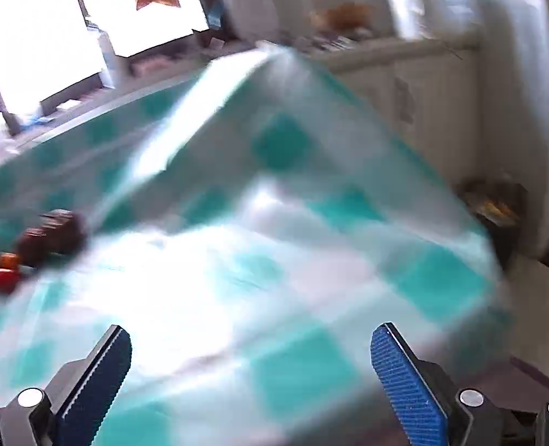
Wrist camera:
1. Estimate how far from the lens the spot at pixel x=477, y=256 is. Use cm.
21.8 cm
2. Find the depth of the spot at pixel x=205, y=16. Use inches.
45.2 in
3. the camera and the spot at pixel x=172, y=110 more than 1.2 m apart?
No
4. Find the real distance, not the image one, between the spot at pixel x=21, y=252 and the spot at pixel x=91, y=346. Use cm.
28.6 cm
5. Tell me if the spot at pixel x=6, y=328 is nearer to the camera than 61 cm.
Yes
